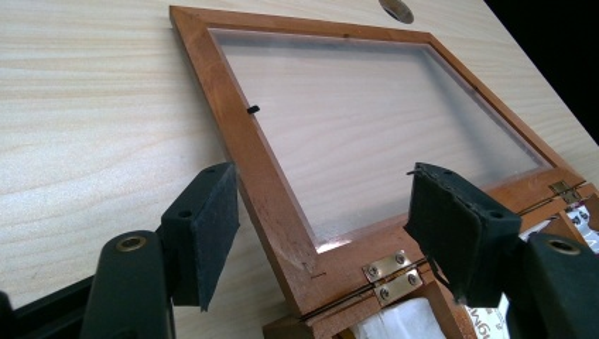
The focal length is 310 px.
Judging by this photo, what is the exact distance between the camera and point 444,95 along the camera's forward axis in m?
0.30

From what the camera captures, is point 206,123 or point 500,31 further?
point 500,31

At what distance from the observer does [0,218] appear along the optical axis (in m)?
0.12

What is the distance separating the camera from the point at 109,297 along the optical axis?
0.169ft

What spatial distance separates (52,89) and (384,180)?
0.20 metres

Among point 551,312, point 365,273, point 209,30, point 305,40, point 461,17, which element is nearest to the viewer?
point 551,312

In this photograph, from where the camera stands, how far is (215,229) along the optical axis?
8.0cm

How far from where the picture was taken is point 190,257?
0.225ft

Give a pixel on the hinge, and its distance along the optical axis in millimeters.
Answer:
(392, 277), 122 millimeters

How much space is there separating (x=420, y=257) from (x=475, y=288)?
6.2 centimetres

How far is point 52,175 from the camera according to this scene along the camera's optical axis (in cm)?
13.4

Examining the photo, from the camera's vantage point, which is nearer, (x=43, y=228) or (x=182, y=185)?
(x=43, y=228)

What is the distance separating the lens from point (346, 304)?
0.11 m

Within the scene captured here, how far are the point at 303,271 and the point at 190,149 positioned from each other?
0.10 meters

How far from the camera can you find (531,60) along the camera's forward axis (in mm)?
528

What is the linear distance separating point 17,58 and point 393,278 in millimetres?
205

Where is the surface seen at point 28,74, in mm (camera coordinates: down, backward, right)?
(-47, -150, -133)

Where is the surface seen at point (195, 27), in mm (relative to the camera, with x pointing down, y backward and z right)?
(-86, -185, -63)
